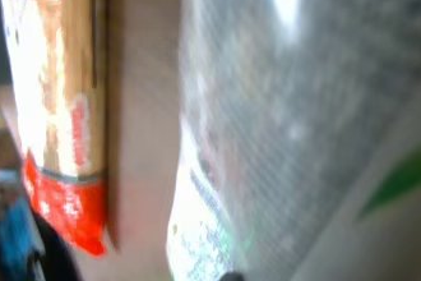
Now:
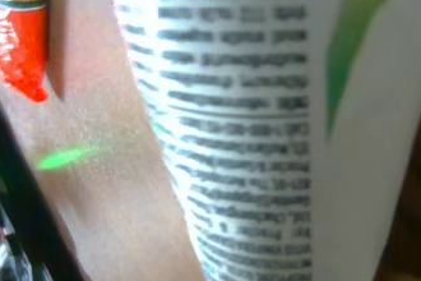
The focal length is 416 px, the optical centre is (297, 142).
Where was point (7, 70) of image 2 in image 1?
[73, 232]
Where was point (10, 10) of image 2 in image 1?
[75, 184]
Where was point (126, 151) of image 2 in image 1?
out of view
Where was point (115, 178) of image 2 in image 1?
out of view
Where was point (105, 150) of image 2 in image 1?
out of view
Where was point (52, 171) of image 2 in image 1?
out of view
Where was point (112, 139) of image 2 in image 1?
out of view
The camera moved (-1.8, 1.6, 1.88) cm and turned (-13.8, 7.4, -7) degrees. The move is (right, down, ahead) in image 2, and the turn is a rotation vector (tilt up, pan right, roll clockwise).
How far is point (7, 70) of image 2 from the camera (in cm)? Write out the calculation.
Match in image 1: (73, 232)
Lens distortion: small
Without the rotation = (73, 232) rotated by (13.8, -7.4, 7) degrees = (-2, 101)
Parallax in y = 101 - 70 = 31 px
Pixels from centre = 101 - 142 = -41 px
Depth = (focal length * move down - pixels from centre * move ahead) / parallax = (416 * 1.6 - (-41) * 1.88) / 31 = (665.6 - (-77.08)) / 31 = 742.68 / 31 = 24.0 cm
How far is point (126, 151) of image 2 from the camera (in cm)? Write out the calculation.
Match in image 1: out of view, so can't triangulate
Depth ~ 19.7 cm
